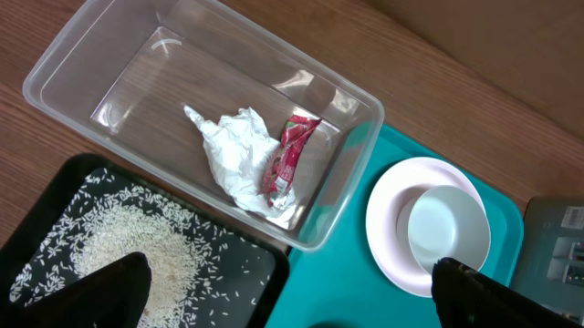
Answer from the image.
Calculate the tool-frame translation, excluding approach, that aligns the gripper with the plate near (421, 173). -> Right 18.1 centimeters; down 12.4 centimeters.
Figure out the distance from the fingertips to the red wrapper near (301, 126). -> 30.9 centimeters.
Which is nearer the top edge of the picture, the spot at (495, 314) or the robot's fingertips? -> The robot's fingertips.
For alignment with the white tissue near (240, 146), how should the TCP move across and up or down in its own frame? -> Left 6.2 centimeters; down 6.0 centimeters.
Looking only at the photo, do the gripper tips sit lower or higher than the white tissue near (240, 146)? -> Lower.
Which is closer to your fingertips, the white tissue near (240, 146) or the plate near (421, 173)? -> The white tissue.
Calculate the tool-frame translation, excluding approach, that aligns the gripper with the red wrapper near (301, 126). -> Right 1.0 centimeters; down 5.4 centimeters.
